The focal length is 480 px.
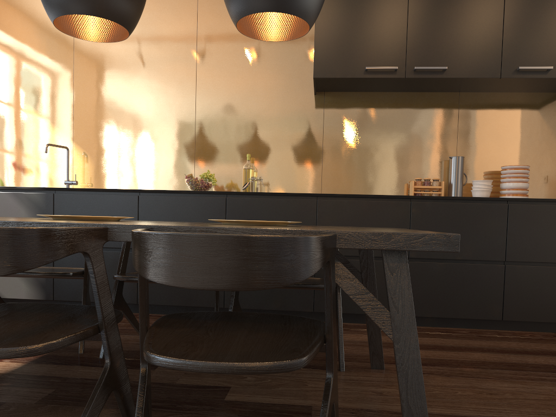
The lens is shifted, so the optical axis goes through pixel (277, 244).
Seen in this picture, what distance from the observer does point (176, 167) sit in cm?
407

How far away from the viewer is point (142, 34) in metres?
4.04

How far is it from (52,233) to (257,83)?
3.17 m

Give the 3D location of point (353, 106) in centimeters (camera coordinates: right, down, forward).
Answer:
(61, -112, 391)

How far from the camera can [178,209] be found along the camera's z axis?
337 cm

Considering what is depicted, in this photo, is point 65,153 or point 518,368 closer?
point 518,368

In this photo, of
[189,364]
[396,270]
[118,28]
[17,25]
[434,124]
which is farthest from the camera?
[17,25]

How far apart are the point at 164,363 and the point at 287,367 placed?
0.27 meters

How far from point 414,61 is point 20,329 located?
309 centimetres

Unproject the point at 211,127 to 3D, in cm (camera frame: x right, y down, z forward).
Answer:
(-56, -98, 403)

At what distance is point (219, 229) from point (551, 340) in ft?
8.59

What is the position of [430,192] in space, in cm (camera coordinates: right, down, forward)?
(118, -40, 371)

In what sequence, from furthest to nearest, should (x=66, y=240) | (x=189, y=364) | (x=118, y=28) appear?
1. (x=118, y=28)
2. (x=66, y=240)
3. (x=189, y=364)

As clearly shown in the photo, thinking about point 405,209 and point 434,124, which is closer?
point 405,209

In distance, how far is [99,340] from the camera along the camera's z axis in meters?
1.31

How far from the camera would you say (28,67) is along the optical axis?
4.15 meters

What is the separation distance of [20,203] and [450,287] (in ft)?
10.1

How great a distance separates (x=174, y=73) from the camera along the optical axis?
13.2 feet

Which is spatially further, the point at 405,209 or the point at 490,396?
the point at 405,209

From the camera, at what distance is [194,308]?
3.43 metres

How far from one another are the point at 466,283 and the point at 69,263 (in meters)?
2.78

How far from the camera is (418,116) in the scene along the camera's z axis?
3867 millimetres

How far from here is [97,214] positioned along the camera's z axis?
135 inches
